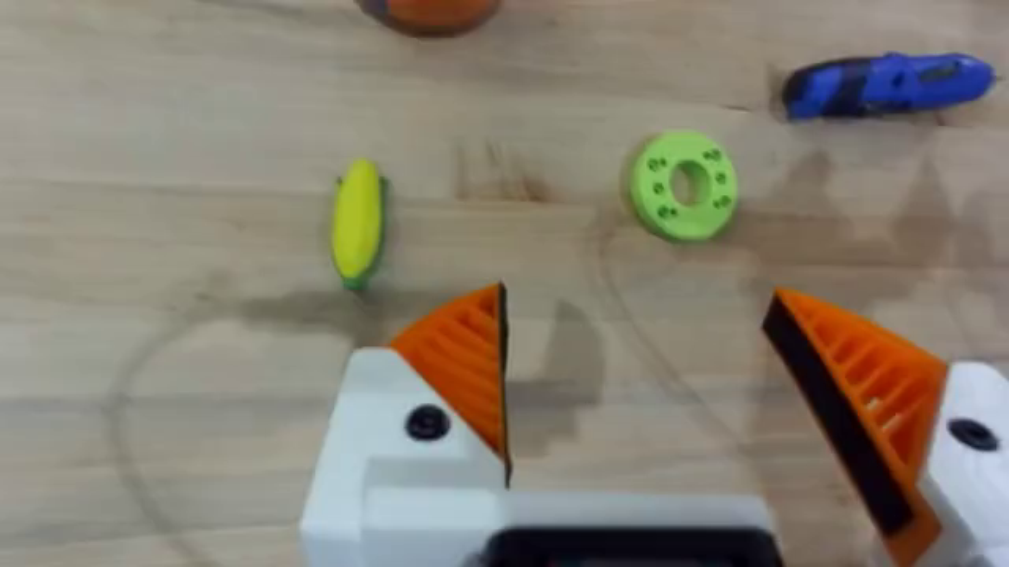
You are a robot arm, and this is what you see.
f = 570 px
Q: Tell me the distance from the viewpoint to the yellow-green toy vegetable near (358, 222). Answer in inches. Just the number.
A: 15.4
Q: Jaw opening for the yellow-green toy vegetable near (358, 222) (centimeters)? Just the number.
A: 3.6
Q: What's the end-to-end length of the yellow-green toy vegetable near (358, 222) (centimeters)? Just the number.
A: 9.1
